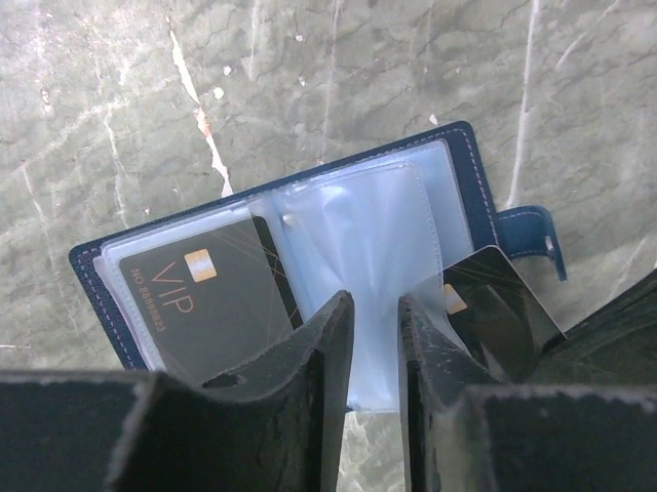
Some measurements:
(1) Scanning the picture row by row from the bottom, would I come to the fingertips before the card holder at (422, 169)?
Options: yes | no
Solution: yes
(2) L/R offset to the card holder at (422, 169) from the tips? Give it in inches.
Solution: Right 0.7 in
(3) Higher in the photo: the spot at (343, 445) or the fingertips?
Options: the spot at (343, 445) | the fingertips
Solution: the fingertips
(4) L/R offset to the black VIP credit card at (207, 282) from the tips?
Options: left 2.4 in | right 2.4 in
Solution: left 2.4 in
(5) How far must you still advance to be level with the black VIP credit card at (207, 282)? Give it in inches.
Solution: 0.5 in
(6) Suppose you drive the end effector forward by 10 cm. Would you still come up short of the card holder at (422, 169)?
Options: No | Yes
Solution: No
